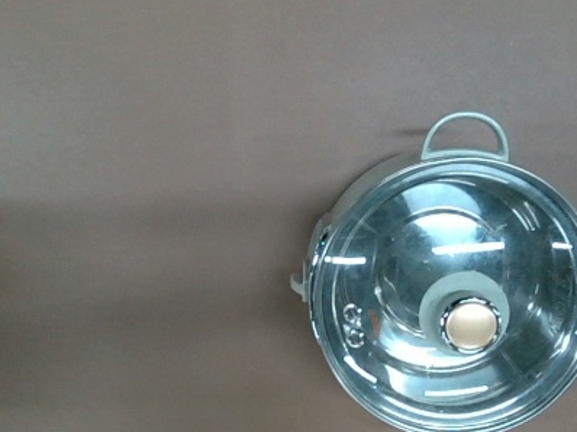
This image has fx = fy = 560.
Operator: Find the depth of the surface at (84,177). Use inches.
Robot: The estimated depth of the surface at (84,177) from the camera is 23.9 in.
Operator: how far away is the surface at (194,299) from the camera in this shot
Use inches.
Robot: The estimated depth of the surface at (194,299) from the camera is 24.0 in.
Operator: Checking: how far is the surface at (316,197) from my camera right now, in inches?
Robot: The surface at (316,197) lies at roughly 22.9 in from the camera.
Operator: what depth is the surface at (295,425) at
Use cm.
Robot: From the viewpoint of this photo, the surface at (295,425) is 61.3 cm away.
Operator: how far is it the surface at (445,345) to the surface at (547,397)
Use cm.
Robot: Straight-line distance, the surface at (445,345) to the surface at (547,397): 12.4 cm.
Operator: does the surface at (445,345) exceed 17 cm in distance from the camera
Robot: yes
